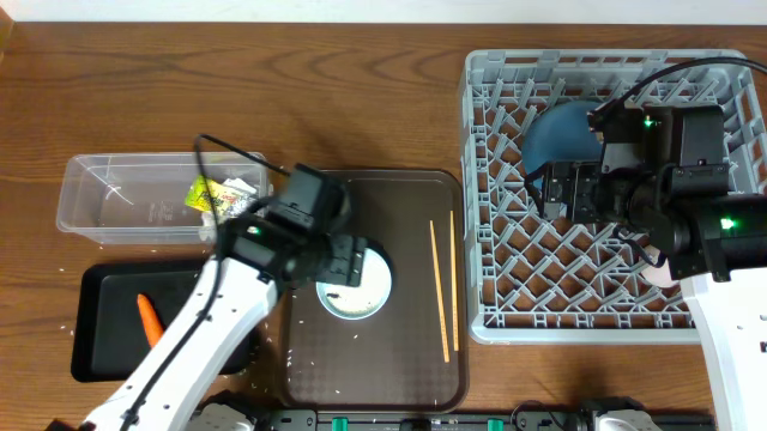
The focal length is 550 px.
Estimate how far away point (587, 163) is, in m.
0.587
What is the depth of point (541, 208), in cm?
61.2
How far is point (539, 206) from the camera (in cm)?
62.0
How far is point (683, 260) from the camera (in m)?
0.444
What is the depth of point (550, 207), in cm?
60.9
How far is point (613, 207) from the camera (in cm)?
55.9
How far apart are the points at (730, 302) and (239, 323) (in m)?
0.395
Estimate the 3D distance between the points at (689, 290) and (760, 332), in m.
0.056
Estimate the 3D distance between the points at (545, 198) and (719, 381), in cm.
24.5
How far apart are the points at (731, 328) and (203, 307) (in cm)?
42.1
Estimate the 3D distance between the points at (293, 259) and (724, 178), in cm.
39.1
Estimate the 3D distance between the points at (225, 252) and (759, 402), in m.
0.443
